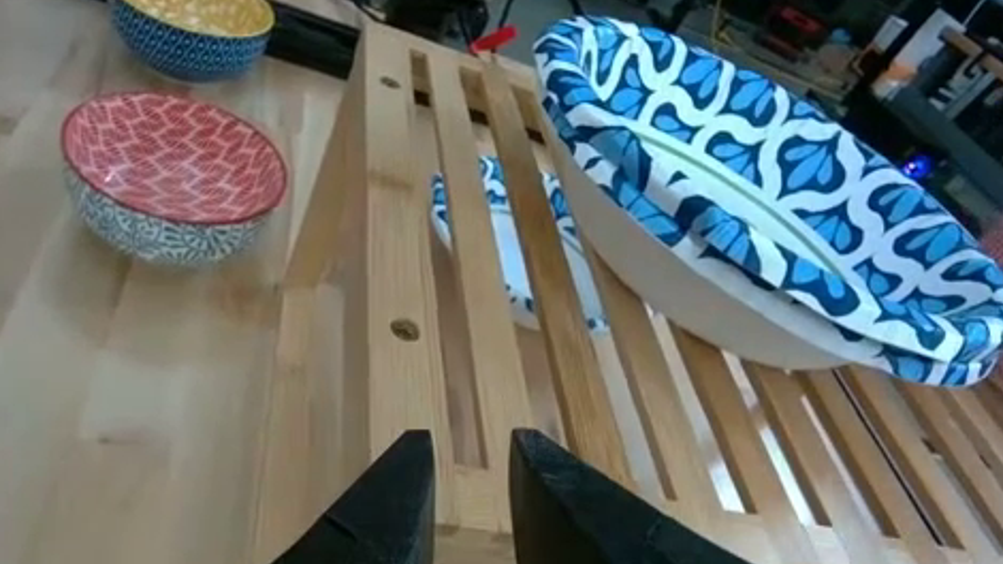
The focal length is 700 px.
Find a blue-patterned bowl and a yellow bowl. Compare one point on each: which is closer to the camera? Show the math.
Blue-patterned bowl: at (767, 244), depth ~ 17.4 cm
Yellow bowl: at (220, 18), depth ~ 56.2 cm
Compare the depths: 17.4 < 56.2
Closer to the camera: blue-patterned bowl
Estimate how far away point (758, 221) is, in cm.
30.2
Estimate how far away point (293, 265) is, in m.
0.418
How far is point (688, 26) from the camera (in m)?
4.853
